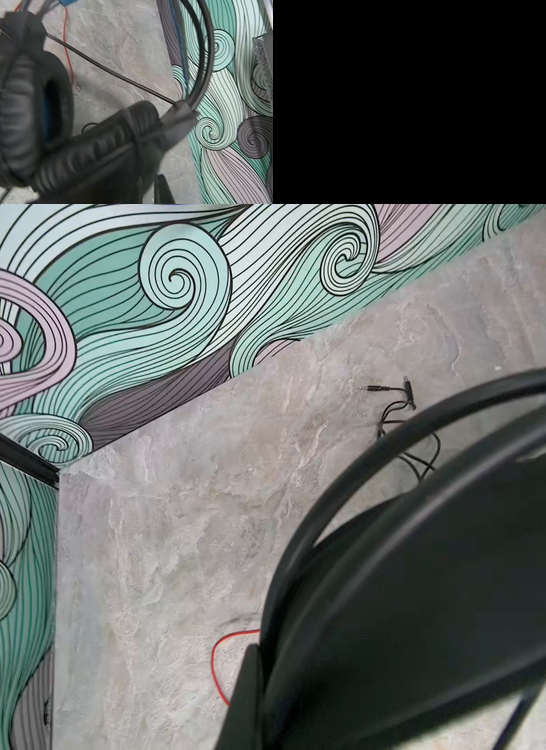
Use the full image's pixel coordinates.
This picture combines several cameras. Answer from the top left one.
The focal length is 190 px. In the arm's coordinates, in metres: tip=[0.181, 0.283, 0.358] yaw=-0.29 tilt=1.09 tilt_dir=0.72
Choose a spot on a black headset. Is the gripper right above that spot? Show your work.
Black headset: pixel (15, 114)
Where the gripper would land: (100, 179)
Gap right in the picture ≈ -0.045 m
Gap up in the picture ≈ 0.037 m
Picture right, in the arm's axes = (cos(yaw), sin(yaw)) = (cos(-0.29), sin(-0.29)) = (0.958, -0.286)
Picture up, in the arm's axes = (-sin(yaw), cos(yaw)) = (0.286, 0.958)
Move = gap right · picture right + gap up · picture up = -0.045 · (0.958, -0.286) + 0.037 · (0.286, 0.958) = (-0.033, 0.048) m
New position = tip + move = (0.181, 0.283) + (-0.033, 0.048) = (0.148, 0.331) m
Distance to move = √((-0.033)² + 0.048²) = 0.058 m
Lined up (within 0.02 m)? 0.058 ≥ 0.02, so no
